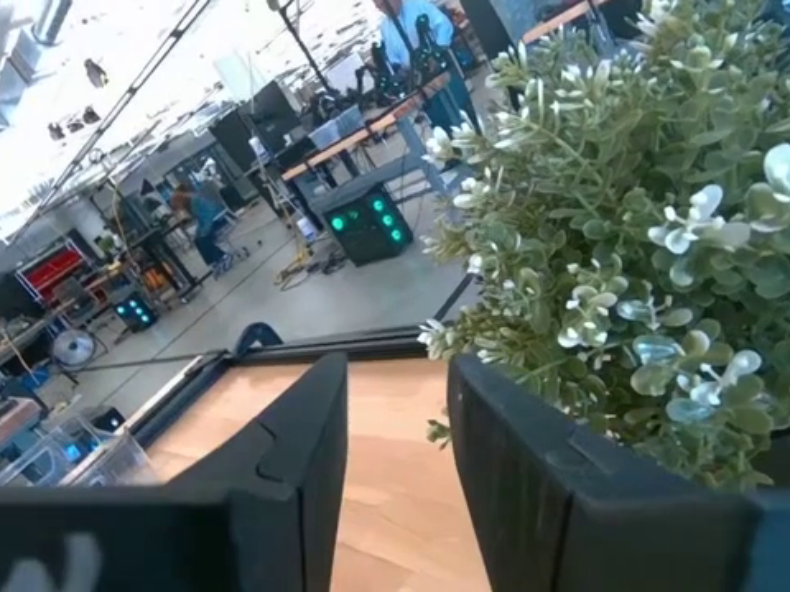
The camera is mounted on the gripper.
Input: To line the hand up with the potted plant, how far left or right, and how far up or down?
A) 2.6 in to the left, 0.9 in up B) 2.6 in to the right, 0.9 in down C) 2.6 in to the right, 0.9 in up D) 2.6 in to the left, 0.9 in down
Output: C)
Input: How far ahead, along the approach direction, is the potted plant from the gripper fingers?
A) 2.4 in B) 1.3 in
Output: B)
